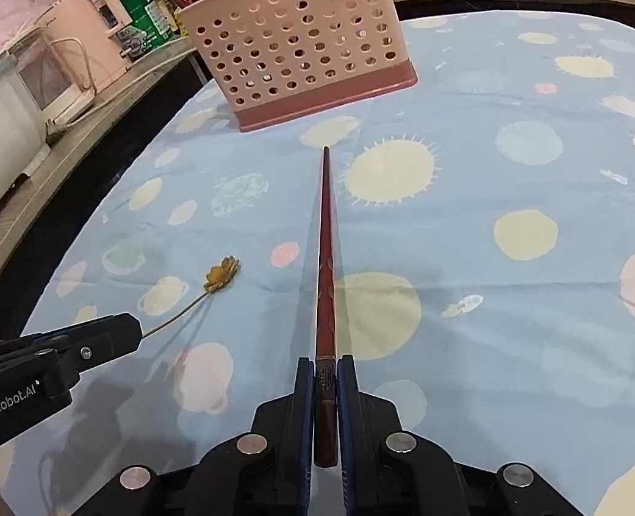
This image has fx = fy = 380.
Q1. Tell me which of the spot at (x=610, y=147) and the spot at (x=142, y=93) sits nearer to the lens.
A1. spot at (x=610, y=147)

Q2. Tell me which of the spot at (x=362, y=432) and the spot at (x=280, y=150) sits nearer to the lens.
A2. spot at (x=362, y=432)

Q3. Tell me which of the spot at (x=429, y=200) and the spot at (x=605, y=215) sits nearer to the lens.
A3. spot at (x=605, y=215)

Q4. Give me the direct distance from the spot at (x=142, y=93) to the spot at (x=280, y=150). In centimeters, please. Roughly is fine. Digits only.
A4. 34

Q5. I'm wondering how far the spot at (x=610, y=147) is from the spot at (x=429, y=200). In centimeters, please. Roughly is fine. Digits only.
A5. 14

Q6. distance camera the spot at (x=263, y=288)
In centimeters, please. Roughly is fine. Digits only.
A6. 22

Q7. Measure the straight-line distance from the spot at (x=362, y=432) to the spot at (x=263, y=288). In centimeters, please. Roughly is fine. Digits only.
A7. 14

